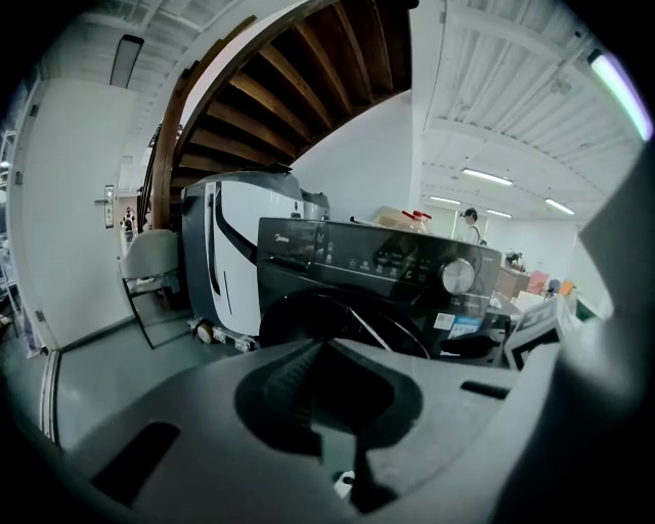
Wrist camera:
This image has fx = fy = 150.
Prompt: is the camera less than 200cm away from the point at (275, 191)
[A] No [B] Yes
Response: [B] Yes

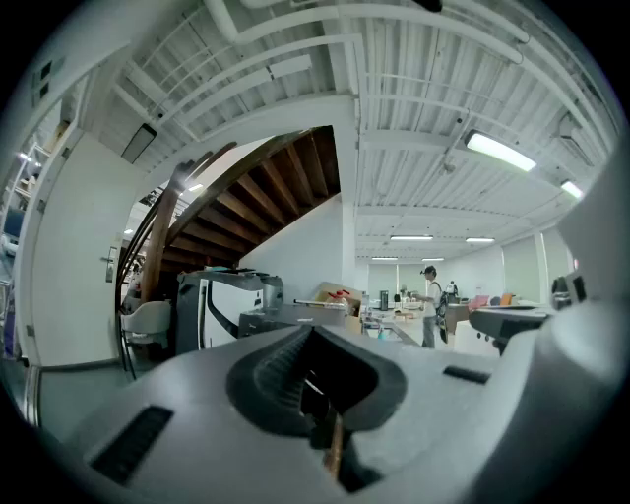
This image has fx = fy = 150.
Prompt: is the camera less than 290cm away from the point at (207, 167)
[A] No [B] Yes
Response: [B] Yes

